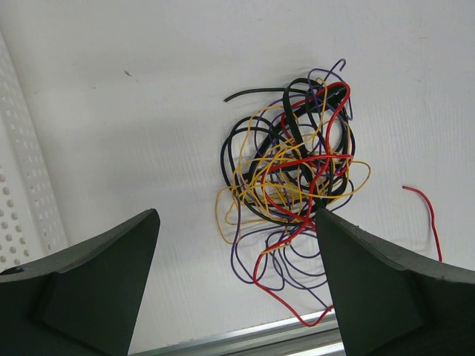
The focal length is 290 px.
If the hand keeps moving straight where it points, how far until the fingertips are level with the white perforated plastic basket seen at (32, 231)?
~15 millimeters

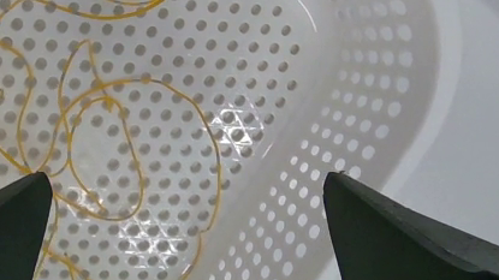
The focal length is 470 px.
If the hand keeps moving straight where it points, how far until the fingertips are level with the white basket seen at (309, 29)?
~134 millimeters

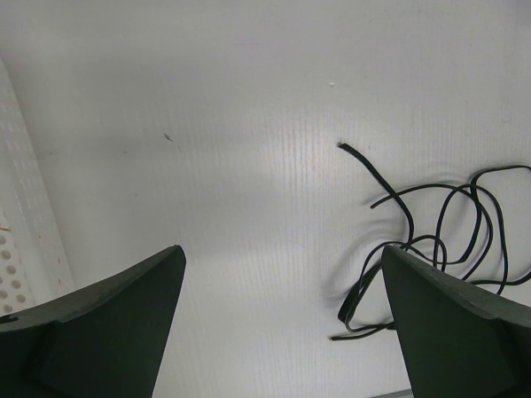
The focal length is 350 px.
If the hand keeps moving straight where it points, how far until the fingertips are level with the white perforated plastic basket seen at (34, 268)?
~35 millimeters

